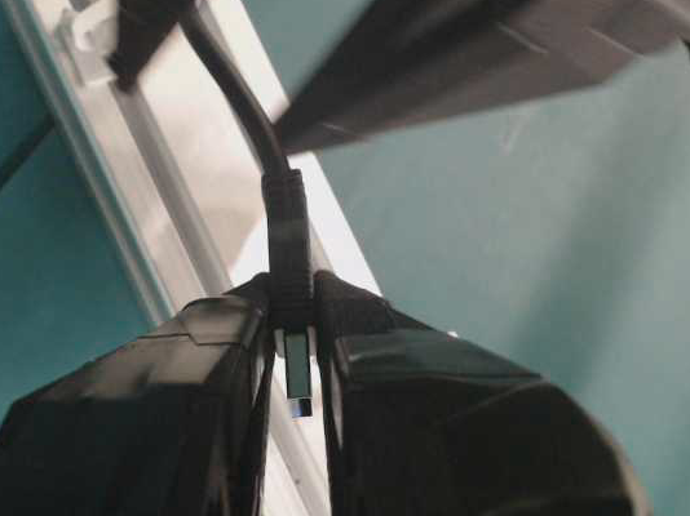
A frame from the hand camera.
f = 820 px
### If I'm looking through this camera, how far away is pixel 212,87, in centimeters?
About 22.2 centimeters from the camera.

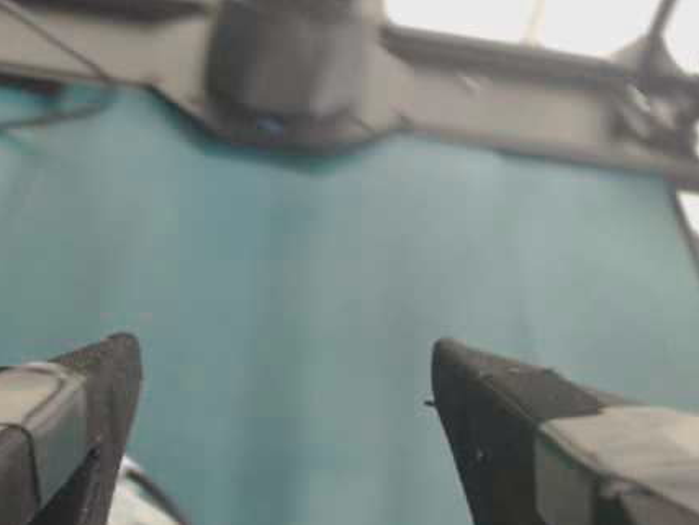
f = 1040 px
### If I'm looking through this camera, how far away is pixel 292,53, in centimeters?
About 72.9 centimeters from the camera.

